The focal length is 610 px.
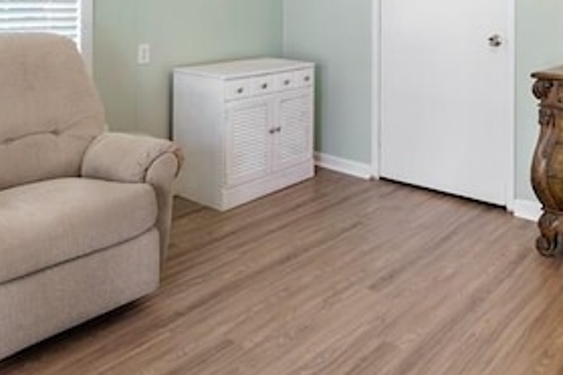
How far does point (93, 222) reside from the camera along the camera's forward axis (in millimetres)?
2445

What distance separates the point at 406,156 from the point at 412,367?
2161 millimetres

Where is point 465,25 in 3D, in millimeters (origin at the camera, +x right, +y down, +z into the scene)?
(1151, -1014, 3606)

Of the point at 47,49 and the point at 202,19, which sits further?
the point at 202,19

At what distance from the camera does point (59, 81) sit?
118 inches

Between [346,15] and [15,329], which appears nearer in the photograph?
[15,329]

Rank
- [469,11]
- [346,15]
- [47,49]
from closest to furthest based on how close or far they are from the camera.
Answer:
[47,49] < [469,11] < [346,15]

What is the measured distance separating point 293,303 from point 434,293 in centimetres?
62

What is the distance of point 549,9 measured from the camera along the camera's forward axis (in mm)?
3166

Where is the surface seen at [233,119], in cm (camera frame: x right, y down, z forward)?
(-28, -42, 380)

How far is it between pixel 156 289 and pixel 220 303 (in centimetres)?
28

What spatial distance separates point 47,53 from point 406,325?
203 centimetres

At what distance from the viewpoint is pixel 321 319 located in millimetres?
2569

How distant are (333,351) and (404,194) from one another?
190 cm

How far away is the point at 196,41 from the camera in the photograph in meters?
4.15

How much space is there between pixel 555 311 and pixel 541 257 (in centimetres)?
56

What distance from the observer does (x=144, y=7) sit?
3812 mm

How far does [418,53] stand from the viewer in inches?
154

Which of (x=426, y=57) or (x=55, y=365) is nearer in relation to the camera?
(x=55, y=365)

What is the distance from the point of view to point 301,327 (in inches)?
99.2

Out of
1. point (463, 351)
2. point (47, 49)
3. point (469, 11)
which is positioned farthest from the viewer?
point (469, 11)

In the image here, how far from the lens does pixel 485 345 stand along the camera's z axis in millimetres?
2303

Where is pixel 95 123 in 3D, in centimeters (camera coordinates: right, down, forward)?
(-86, -32, 306)
